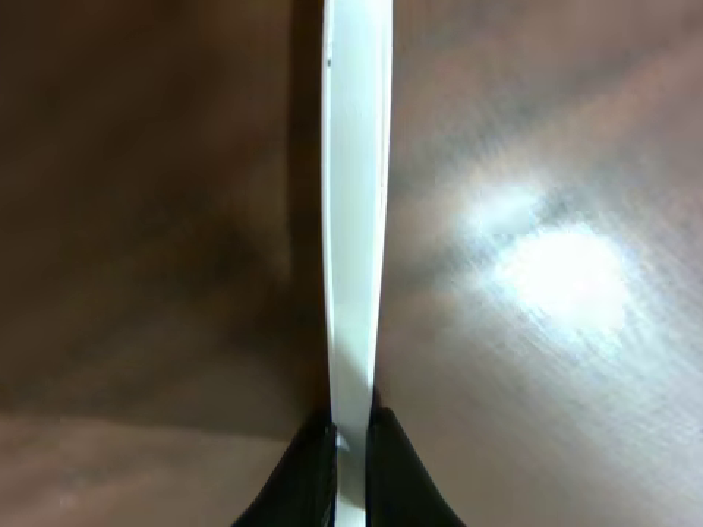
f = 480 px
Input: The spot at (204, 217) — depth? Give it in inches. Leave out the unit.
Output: 2.9
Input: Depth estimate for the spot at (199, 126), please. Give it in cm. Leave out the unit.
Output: 6.6
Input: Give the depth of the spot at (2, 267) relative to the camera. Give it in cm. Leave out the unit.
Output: 7.3
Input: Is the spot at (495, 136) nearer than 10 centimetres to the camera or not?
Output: Yes
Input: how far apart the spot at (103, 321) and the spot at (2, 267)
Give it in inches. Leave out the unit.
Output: 0.7
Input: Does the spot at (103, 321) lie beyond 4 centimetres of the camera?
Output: Yes
